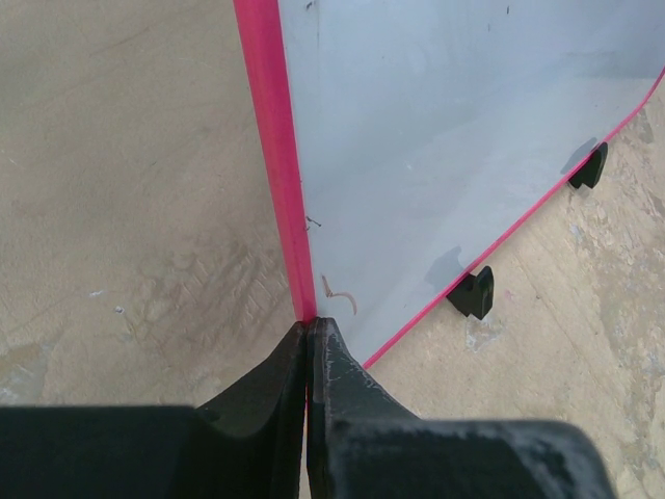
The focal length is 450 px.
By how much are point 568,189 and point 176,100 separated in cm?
27.7

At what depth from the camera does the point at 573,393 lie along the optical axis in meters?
0.267

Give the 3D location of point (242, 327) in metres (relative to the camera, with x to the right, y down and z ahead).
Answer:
(-0.045, 0.039, 0.224)

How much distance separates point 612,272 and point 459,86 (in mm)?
245

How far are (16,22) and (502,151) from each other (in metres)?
0.267

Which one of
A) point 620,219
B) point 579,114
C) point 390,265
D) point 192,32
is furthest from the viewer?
point 620,219

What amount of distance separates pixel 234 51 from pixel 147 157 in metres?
0.093

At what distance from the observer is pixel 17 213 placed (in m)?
0.213

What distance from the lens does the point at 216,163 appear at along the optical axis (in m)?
0.251

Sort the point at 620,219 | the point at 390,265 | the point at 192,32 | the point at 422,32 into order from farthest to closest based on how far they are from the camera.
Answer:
1. the point at 620,219
2. the point at 192,32
3. the point at 390,265
4. the point at 422,32

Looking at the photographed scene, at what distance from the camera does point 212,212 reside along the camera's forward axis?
24.1cm

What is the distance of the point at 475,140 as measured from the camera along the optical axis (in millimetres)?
167

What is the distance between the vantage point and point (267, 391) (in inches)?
3.47

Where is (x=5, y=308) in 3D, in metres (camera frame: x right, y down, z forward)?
(-0.145, 0.026, 0.198)

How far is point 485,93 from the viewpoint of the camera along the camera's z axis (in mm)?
151

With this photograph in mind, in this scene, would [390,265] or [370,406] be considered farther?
[390,265]

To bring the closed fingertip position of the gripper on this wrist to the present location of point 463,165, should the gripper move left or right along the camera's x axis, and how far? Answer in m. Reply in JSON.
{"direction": "right", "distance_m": 0.057}

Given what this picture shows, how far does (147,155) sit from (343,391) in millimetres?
200

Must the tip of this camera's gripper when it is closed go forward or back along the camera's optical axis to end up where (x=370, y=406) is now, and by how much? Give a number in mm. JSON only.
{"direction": "back", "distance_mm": 69}

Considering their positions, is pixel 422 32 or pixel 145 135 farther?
pixel 145 135

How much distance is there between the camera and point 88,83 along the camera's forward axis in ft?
0.808

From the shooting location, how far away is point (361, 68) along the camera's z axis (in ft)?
0.332

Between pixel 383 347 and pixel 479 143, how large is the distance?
0.357ft

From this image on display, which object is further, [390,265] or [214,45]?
[214,45]

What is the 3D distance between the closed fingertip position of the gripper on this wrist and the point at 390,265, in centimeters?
4.4

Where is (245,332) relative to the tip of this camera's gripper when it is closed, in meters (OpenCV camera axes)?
(-0.038, 0.016, 0.076)

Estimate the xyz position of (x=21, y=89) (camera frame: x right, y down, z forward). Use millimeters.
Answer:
(-163, -83, 234)
